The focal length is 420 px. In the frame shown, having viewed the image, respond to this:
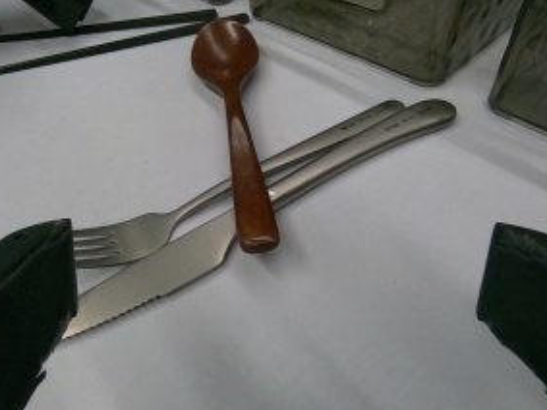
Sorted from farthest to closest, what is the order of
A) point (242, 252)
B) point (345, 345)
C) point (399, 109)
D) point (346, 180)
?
point (399, 109) → point (346, 180) → point (242, 252) → point (345, 345)

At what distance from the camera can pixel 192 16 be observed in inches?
12.21

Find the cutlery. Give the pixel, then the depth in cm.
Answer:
(201, 236), 17.8 cm

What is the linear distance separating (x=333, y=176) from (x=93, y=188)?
0.118 meters

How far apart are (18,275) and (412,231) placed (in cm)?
14.7

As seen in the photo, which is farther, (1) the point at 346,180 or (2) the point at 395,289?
(1) the point at 346,180

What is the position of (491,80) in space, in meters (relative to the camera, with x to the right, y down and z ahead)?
(0.113, -0.065, 0.230)

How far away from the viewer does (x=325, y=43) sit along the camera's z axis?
26.5cm

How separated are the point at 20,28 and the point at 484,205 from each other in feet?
1.211

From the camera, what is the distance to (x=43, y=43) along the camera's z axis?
1.022ft

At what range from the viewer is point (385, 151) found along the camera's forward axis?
20.4 cm

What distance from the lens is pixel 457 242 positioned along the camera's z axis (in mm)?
169

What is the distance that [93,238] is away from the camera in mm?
181

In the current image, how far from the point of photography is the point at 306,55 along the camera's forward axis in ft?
0.859

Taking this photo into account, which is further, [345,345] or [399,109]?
[399,109]

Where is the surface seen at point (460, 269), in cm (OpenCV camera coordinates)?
(6.8, 2.4, 16.2)

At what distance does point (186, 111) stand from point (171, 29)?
9.9cm

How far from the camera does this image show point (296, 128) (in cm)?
21.9
